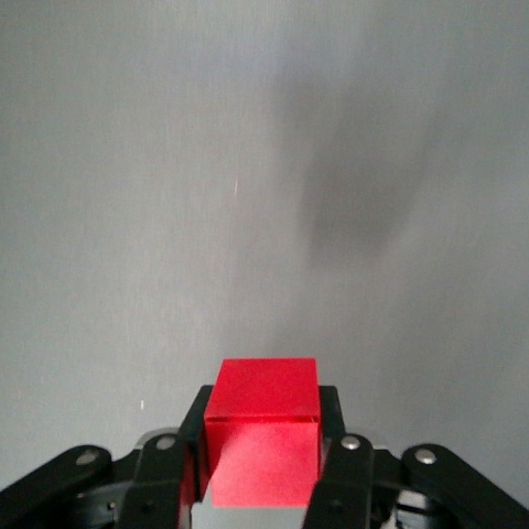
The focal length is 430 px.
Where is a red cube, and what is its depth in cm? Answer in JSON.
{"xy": [262, 425], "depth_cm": 12.9}
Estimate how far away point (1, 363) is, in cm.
25.4
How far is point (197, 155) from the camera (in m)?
0.212
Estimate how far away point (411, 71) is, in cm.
19.8
